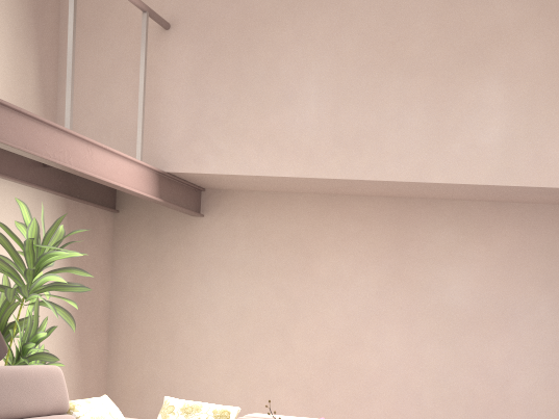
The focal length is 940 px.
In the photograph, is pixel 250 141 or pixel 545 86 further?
pixel 250 141

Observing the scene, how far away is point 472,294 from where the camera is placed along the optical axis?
672cm

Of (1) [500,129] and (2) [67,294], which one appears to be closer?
(1) [500,129]

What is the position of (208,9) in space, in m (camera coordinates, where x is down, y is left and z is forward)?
(-1.27, 0.45, 6.86)

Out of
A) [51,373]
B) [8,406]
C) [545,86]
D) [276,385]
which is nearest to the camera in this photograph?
[8,406]

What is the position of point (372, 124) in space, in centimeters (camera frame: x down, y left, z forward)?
(-54, -61, 641)

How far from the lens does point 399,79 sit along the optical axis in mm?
6394

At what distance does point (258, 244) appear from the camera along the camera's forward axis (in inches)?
286

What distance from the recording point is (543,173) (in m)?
6.03

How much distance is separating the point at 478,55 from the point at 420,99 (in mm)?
444

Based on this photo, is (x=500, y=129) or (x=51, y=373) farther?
(x=500, y=129)

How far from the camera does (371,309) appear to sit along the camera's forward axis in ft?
22.7

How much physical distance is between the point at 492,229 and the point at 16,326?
129 inches

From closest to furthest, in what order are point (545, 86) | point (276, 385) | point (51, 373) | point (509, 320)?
point (51, 373), point (545, 86), point (509, 320), point (276, 385)

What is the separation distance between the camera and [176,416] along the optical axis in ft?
18.3

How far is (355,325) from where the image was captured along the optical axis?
22.8ft

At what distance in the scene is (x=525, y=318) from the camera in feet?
21.6

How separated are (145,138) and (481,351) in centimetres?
275

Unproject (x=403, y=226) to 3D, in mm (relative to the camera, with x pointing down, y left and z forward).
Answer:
(112, -890, 6942)

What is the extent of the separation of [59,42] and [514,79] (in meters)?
3.14

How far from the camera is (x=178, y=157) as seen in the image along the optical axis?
6795mm

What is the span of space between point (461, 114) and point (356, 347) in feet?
5.99

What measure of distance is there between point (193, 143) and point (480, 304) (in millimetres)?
2259
